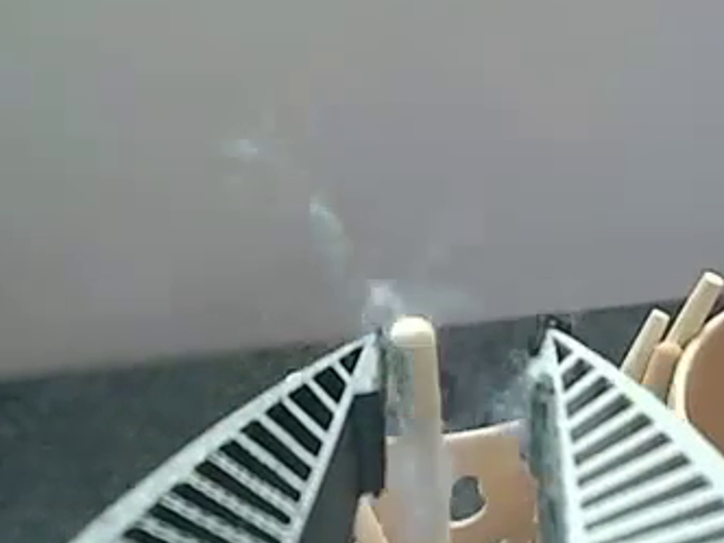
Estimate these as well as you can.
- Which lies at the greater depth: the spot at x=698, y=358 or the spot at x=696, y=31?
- the spot at x=696, y=31
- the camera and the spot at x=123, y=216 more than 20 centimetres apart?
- yes
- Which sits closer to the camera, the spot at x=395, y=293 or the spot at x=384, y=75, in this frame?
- the spot at x=384, y=75
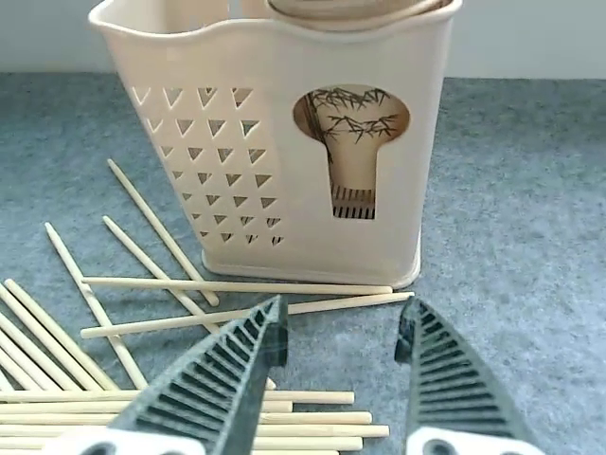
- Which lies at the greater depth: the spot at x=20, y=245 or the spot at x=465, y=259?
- the spot at x=20, y=245
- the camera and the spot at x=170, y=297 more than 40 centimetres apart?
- no
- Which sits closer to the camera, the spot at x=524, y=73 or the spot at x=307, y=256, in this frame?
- the spot at x=307, y=256
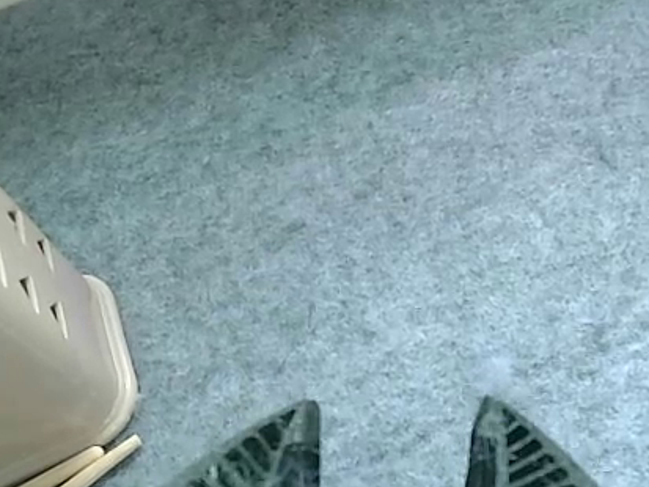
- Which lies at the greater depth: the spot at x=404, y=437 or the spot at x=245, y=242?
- the spot at x=245, y=242
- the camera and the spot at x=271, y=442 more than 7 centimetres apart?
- yes
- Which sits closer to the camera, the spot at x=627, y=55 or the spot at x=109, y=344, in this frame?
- the spot at x=109, y=344
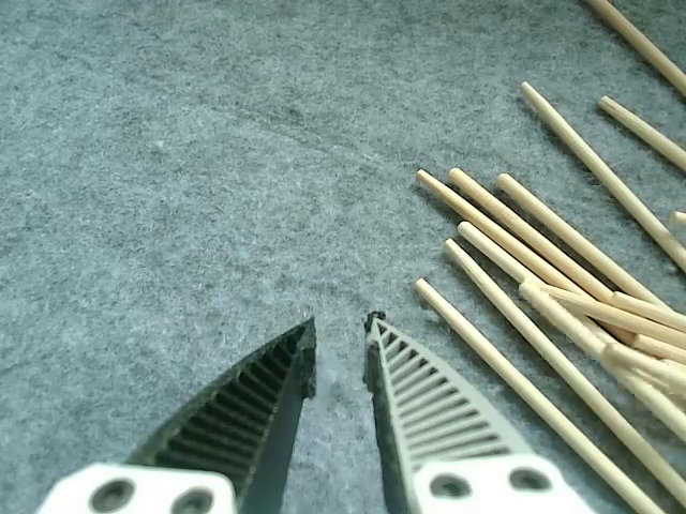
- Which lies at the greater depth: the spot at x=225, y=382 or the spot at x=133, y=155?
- the spot at x=133, y=155
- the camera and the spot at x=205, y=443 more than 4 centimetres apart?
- yes
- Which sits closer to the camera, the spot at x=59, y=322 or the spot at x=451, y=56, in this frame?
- the spot at x=59, y=322
